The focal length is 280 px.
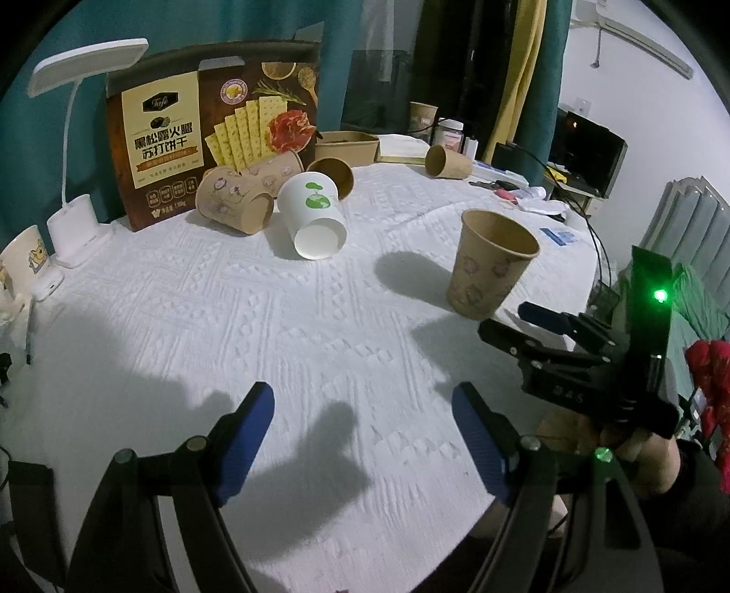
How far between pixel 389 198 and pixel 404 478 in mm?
396

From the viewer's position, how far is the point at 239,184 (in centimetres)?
28.5

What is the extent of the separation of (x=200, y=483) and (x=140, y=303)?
0.813 feet

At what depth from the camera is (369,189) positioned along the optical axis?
44.1cm

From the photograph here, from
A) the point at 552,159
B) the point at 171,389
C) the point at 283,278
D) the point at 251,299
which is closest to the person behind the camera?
the point at 171,389

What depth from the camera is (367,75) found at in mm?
1062

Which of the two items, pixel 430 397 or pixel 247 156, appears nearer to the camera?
pixel 430 397

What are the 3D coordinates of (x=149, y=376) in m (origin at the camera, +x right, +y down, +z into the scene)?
(-0.165, 0.051, 0.169)

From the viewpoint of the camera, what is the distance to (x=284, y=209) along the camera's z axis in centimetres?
28.4

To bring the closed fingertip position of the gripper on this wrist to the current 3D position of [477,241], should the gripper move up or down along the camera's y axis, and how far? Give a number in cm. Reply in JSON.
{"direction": "up", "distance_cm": 8.9}

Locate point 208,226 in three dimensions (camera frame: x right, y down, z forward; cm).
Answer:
(-20.4, -11.3, 32.4)

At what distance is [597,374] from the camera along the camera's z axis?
0.397ft

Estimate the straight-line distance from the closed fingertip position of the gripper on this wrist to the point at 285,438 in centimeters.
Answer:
7.1

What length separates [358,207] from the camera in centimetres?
38.7

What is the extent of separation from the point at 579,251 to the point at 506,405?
1.357 ft

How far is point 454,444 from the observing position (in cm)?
16.7

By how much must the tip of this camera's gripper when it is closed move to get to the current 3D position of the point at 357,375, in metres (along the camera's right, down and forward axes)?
(-0.002, 0.011, 0.069)

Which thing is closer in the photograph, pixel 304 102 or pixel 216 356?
pixel 216 356

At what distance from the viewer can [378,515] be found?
0.131 metres

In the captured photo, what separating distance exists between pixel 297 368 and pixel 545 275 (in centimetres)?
34.3

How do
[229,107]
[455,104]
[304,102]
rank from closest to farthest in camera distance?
[229,107] < [304,102] < [455,104]

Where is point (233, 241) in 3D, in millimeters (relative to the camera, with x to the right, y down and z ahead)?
(-152, -83, 302)

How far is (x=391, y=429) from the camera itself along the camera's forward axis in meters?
0.172

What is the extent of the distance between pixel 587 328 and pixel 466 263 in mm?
128

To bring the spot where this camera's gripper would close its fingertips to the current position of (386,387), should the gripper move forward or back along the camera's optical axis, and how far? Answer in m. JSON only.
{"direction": "forward", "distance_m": 0.064}

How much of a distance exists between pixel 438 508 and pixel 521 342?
4.88 inches

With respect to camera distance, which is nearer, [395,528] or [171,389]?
[395,528]
